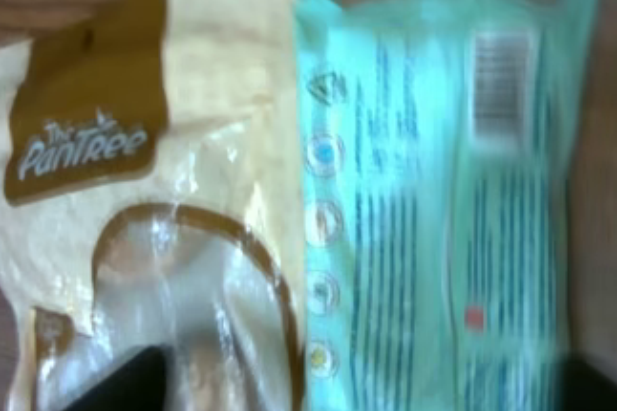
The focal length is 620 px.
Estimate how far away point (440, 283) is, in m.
0.16
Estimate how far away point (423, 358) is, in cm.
16.2
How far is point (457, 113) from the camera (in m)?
0.15
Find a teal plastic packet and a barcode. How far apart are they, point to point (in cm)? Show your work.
Teal plastic packet: at (442, 67), depth ≈ 14.9 cm
Barcode: at (501, 98), depth ≈ 14.6 cm
Difference in the image plane ≈ 1.6 cm
Depth difference = 14.9 - 14.6 = 0.3 cm
Total distance = √(difference in the image plane² + depth difference²) = √(1.6² + 0.3²) = 1.6 cm
